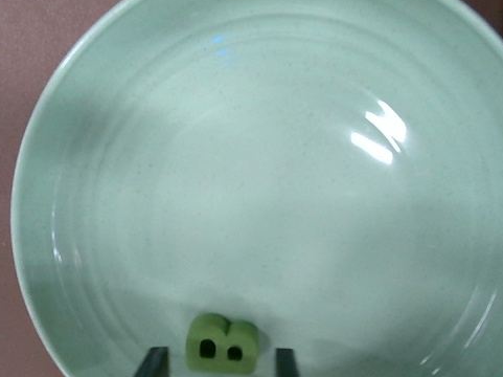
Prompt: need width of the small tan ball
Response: I don't see a small tan ball.

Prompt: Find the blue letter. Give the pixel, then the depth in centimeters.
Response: This image doesn't seem to have a blue letter in it.

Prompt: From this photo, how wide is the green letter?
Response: About 3.1 centimeters

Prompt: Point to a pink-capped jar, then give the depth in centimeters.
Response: This photo doesn't show any pink-capped jar.

